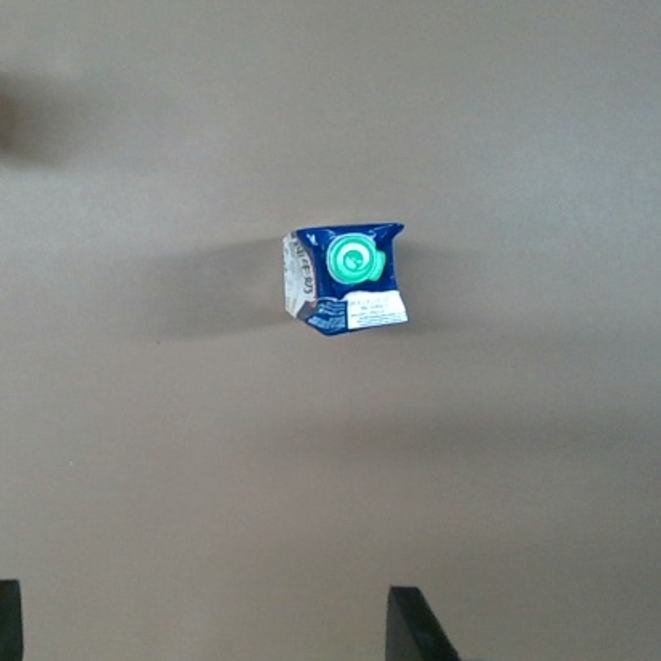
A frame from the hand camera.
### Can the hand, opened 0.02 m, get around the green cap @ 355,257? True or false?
False.

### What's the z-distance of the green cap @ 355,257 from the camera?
0.402 m.

